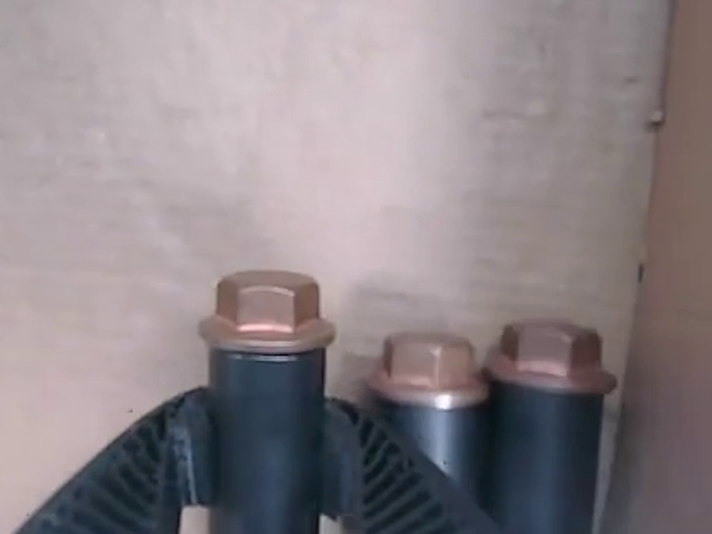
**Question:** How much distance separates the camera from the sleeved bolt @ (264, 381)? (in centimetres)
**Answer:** roughly 11.1 cm

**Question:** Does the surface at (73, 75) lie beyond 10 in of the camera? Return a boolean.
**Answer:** false

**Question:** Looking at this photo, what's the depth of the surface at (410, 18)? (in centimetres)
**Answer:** roughly 14.2 cm

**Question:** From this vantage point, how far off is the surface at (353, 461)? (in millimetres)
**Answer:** roughly 109 mm

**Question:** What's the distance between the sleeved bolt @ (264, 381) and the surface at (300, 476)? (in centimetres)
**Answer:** roughly 1.7 cm

